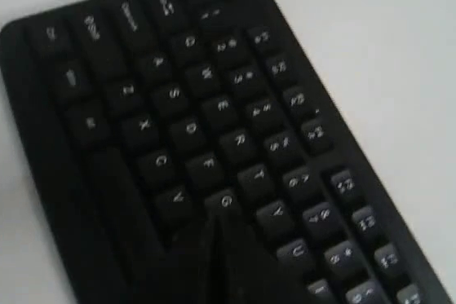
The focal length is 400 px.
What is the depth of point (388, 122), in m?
0.227
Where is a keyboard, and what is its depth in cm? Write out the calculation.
Pixel: (196, 90)
Opposite edges: (72, 288), (347, 127)
Apparent size = √((347 − 72)² + (288 − 127)²) = 319 px
Actual size ≈ 14.3 cm
Depth = focal length × actual size ÷ apparent size = 400 × 14.3 ÷ 319 = 17.9 cm
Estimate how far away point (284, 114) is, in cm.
19.5
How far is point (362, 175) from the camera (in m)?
0.191
